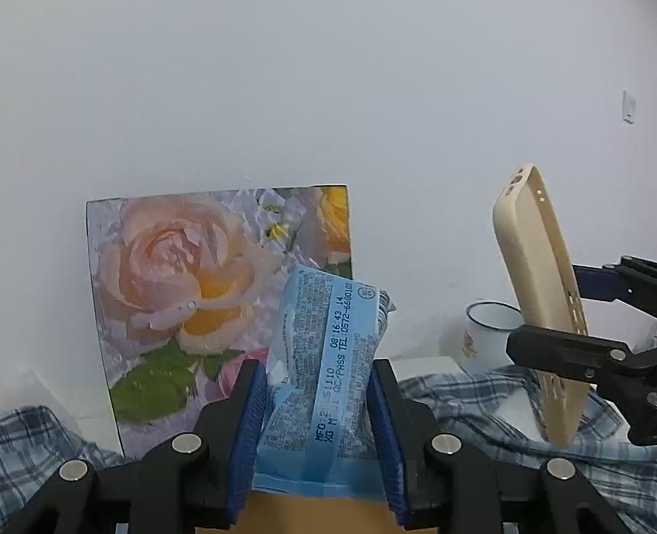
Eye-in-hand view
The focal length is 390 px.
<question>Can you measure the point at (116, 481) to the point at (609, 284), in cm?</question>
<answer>24.6 centimetres.</answer>
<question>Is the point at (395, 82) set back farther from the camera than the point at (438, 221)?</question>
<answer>No.</answer>
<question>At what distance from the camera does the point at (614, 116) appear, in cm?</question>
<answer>76.5 centimetres.</answer>
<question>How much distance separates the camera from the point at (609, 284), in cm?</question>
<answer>18.5 centimetres.</answer>
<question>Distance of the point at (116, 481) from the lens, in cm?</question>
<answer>6.5 centimetres.</answer>
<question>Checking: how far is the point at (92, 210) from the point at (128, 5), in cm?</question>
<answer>24.2 centimetres.</answer>
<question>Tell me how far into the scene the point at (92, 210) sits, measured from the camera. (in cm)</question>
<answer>35.4 centimetres.</answer>
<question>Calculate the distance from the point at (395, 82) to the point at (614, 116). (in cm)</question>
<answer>73.5 centimetres.</answer>
